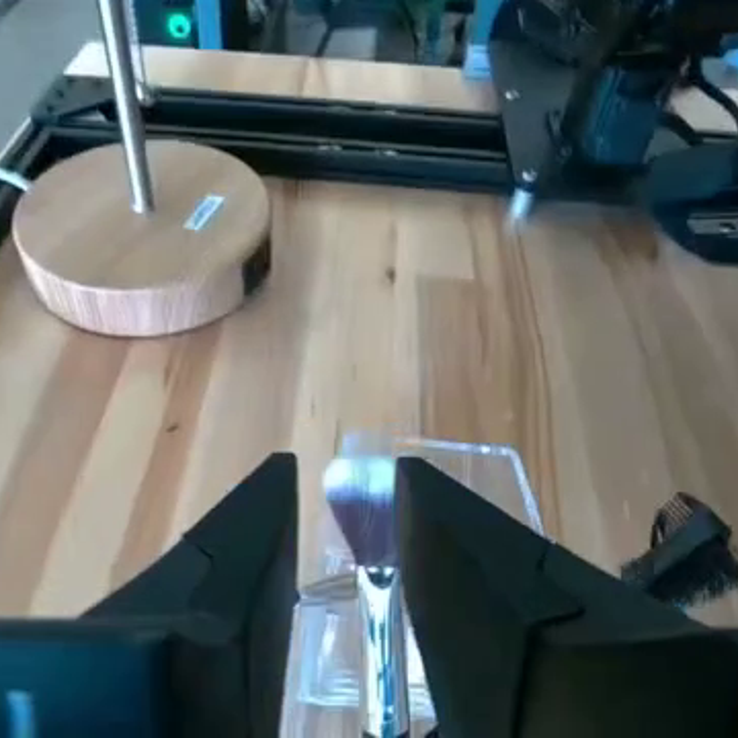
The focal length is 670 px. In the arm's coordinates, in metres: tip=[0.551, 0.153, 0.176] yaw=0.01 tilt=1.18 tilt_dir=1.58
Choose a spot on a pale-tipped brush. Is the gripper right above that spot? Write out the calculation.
Pale-tipped brush: pixel (357, 511)
Spot straight below the gripper: (353, 573)
Gap right in the picture ≈ 0.001 m
Gap up in the picture ≈ 0.010 m
Picture right, in the arm's axes = (cos(yaw), sin(yaw)) = (cos(0.01), sin(0.01)) = (1.000, 0.010)
Picture up, in the arm's axes = (-sin(yaw), cos(yaw)) = (-0.010, 1.000)
Move = gap right · picture right + gap up · picture up = 0.001 · (1.000, 0.010) + 0.010 · (-0.010, 1.000) = (0.001, 0.010) m
New position = tip + move = (0.551, 0.153) + (0.001, 0.010) = (0.552, 0.163) m
Length of the move = √(0.001² + 0.010²) = 0.010 m
Lined up (within 0.02 m)? 0.010 < 0.02, so yes
